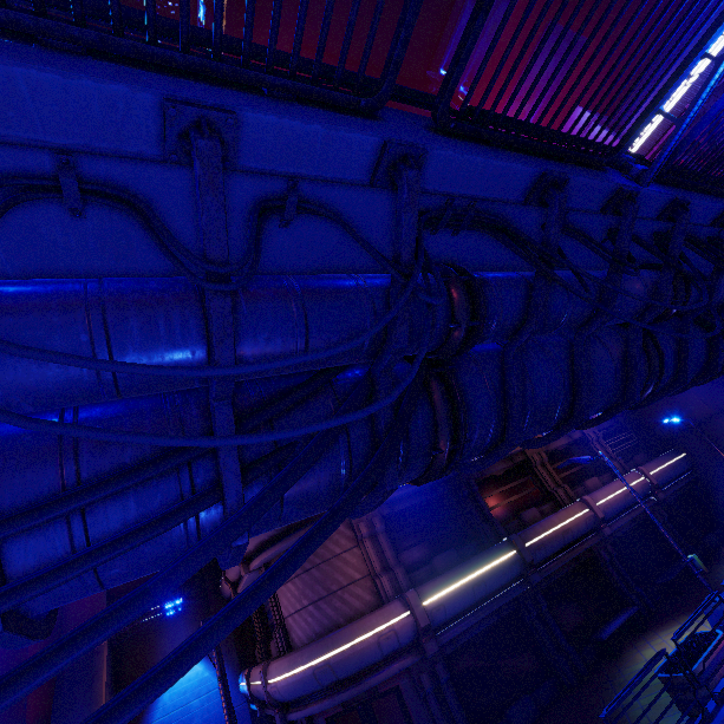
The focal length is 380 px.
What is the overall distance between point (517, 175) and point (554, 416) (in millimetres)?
3421

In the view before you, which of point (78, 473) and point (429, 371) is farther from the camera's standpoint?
point (429, 371)

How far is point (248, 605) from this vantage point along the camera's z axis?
7.84ft

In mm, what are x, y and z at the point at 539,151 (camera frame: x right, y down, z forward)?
(1871, -2224, 4039)

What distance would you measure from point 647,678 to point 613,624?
2.95 metres

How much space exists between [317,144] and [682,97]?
3004 cm

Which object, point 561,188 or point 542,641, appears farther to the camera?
point 542,641

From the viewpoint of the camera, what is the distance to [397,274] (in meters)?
2.85

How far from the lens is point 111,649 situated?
19.0m

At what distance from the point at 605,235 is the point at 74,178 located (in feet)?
20.7

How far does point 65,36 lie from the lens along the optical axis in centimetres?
198

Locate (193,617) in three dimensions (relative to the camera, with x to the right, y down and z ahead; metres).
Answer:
(-9.53, 14.38, 21.09)

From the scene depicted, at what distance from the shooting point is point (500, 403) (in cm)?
481

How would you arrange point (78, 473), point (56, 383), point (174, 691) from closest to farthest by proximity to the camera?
point (56, 383), point (78, 473), point (174, 691)

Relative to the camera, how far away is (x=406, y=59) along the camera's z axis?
182ft

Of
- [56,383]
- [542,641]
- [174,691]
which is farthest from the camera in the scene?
[174,691]

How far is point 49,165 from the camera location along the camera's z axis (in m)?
2.21

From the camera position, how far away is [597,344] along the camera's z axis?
20.5 feet

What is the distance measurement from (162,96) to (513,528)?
1820 cm

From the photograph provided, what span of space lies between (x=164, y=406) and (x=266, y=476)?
3.41 ft

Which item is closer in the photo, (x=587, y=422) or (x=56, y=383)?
(x=56, y=383)

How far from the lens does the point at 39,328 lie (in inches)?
85.4

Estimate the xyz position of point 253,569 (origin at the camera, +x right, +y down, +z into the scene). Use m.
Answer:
(-4.24, 8.09, 14.61)
